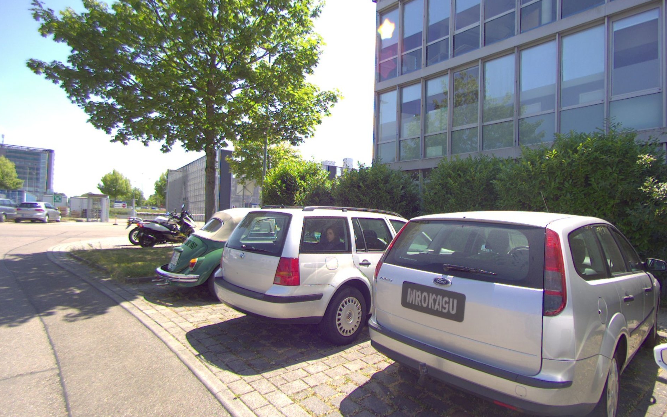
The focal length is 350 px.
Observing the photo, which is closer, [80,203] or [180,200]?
[80,203]

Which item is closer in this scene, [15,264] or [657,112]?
[15,264]

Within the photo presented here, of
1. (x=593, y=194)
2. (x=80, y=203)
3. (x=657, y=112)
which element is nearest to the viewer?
(x=593, y=194)

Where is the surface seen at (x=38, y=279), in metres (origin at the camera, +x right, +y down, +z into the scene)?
(-5.61, 1.30, 6.60)

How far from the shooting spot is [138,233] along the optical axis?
36.9 ft

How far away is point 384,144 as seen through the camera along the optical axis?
15.5 m

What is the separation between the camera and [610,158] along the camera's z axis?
251 inches

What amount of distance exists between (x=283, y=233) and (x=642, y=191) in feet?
20.0

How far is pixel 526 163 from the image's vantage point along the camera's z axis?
7.30 m

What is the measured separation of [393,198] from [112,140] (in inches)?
341

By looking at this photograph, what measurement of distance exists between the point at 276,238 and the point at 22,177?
88.1 meters

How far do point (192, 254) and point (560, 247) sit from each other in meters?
5.01

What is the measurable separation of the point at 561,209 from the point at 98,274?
9324 millimetres

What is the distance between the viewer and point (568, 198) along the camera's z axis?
678 cm

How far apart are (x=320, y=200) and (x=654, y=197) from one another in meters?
9.00

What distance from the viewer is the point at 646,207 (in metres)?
5.51

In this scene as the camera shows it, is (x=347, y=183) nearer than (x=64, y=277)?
No

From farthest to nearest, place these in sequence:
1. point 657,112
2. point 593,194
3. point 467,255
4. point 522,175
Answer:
point 657,112, point 522,175, point 593,194, point 467,255

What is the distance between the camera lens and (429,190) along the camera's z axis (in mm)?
9667

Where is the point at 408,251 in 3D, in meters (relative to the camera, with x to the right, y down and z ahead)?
(0.62, 0.34, 2.89)

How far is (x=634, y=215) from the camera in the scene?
19.2 feet

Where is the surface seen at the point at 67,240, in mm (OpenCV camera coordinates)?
(-10011, 1151, 13073)

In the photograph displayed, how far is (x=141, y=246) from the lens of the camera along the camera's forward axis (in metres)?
10.4
